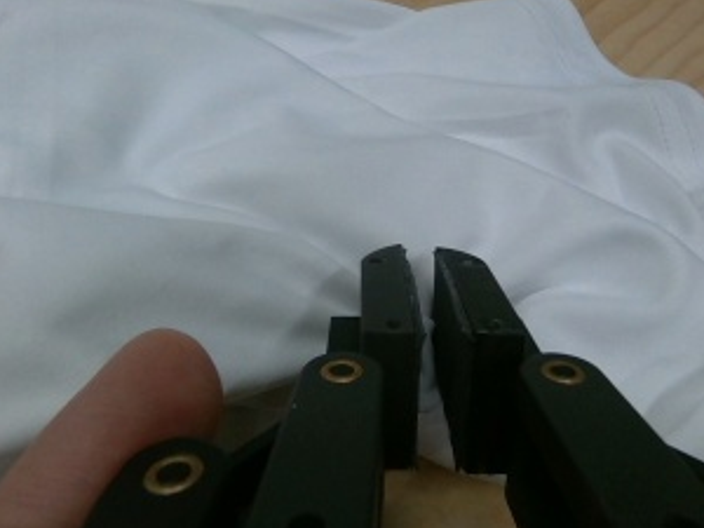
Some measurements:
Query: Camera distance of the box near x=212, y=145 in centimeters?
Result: no box in this image
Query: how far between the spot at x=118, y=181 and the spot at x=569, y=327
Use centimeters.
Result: ~9.9 centimeters
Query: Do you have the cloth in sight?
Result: yes
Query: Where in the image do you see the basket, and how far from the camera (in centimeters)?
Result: not found
